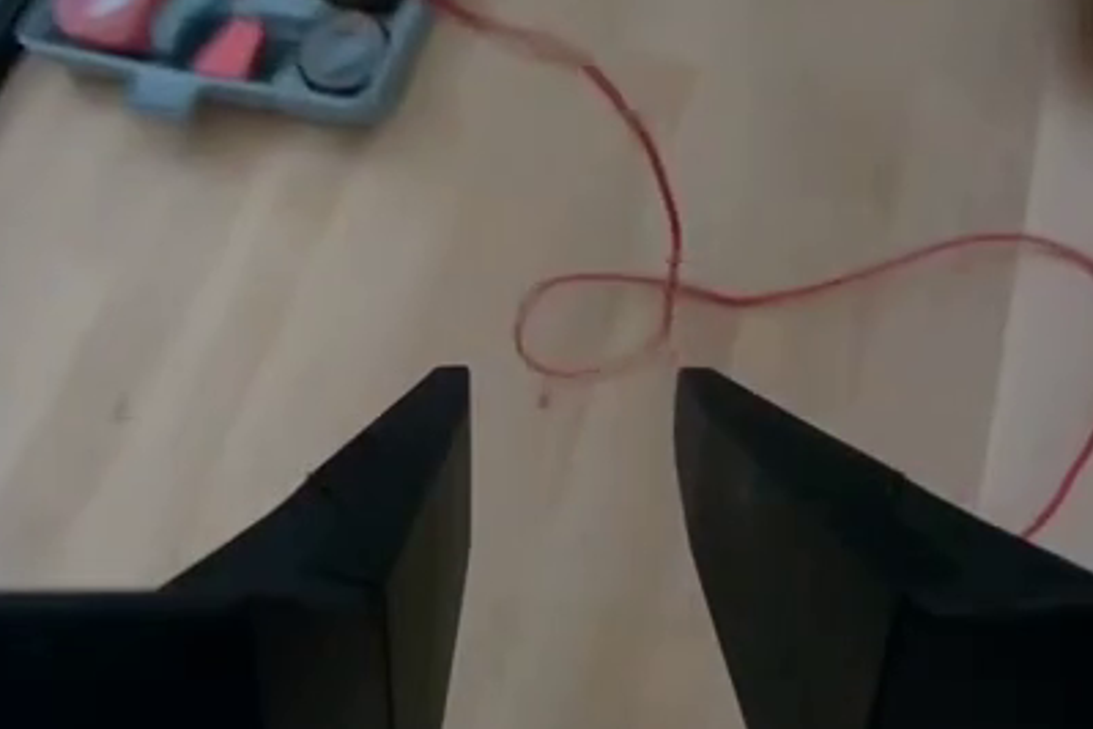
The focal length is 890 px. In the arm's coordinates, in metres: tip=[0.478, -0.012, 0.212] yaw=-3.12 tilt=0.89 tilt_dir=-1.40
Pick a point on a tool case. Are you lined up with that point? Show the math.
Tool case: pixel (280, 36)
Going straight down, the gripper lands at: (644, 637)
Offset right in the picture ≈ -0.144 m
Offset up in the picture ≈ 0.258 m
Picture right, in the arm's axes = (cos(yaw), sin(yaw)) = (cos(-3.12), sin(-3.12)) = (-1.000, -0.022)
Picture up, in the arm's axes = (-sin(yaw), cos(yaw)) = (0.022, -1.000)
Move = offset right × picture right + offset up × picture up = -0.144 × (-1.000, -0.022) + 0.258 × (0.022, -1.000) = (0.150, -0.255) m
Target = tip + move = (0.478, -0.012) + (0.150, -0.255) = (0.628, -0.267) m
Length of the move = √(0.150² + (-0.255)²) = 0.296 m
Lined up (within 0.02 m)? 0.296 ≥ 0.02, so no
